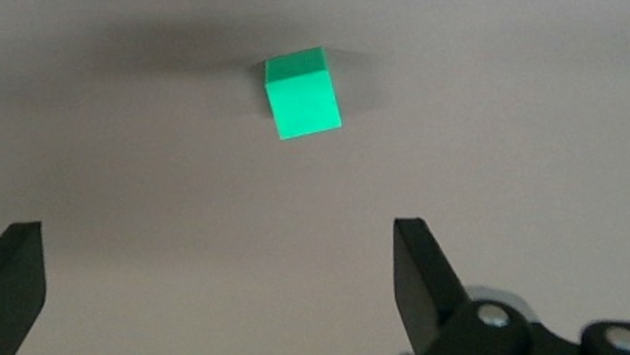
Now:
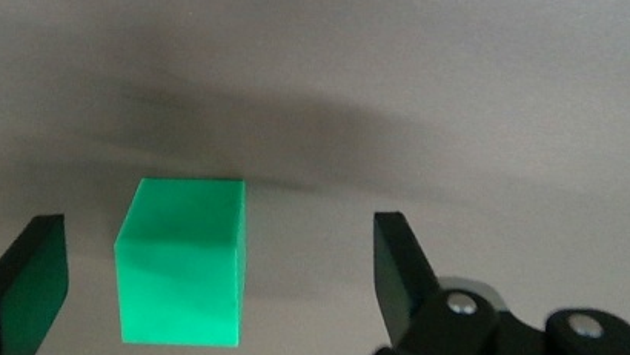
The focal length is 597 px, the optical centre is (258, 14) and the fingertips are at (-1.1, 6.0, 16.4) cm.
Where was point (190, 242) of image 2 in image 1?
[303, 74]
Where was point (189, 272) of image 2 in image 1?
[307, 90]
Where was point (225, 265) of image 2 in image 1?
[324, 81]
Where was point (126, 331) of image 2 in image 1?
[282, 131]
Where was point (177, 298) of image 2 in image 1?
[305, 106]
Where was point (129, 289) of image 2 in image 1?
[279, 105]
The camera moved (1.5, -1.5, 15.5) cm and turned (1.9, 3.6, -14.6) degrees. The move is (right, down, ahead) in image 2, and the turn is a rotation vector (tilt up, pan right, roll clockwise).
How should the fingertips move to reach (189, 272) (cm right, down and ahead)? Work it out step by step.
In image 1: (307, 90)
Lens distortion: small
Without the rotation = (307, 90) rotated by (-1.9, -3.6, 14.6) degrees = (247, 115)
Shift in y = 115 - 272 = -157 px
Pixels from centre = 115 - 14 = 101 px
Depth = (focal length * move down - pixels from centre * move ahead) / shift = (597 * (-1.5) - 101 * 15.5) / (-157) = (-895.5 - 1565.5) / (-157) = -2461 / (-157) = 15.7 cm
Right of the camera = (x - centre x) * depth / focal length = (189 - 258) * 15.7 / 597 = -1.8 cm
Down from the camera = (y - centre y) * depth / focal length = (272 - 14) * 15.7 / 597 = 6.8 cm
Offset = (right, down, depth) - fingertips = (-1.8, 6.8, 15.7) - (-1.1, 6.0, 16.4) = (-0.7, 0.8, -0.7) cm
Between the fingers? yes
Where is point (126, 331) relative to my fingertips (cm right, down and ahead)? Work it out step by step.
In image 1: (282, 131)
Lens distortion: small
Without the rotation = (282, 131) rotated by (-1.9, -3.6, 14.6) degrees = (212, 149)
Shift in y = 149 - 331 = -182 px
Pixels from centre = 149 - 14 = 135 px
Depth = (focal length * move down - pixels from centre * move ahead) / shift = (597 * (-1.5) - 135 * 15.5) / (-182) = (-895.5 - 2092.5) / (-182) = -2988 / (-182) = 16.4 cm
Right of the camera = (x - centre x) * depth / focal length = (126 - 258) * 16.4 / 597 = -3.6 cm
Down from the camera = (y - centre y) * depth / focal length = (331 - 14) * 16.4 / 597 = 8.7 cm
Offset = (right, down, depth) - fingertips = (-3.6, 8.7, 16.4) - (-1.1, 6.0, 16.4) = (-2.5, 2.7, 0.0) cm
Between the fingers? no
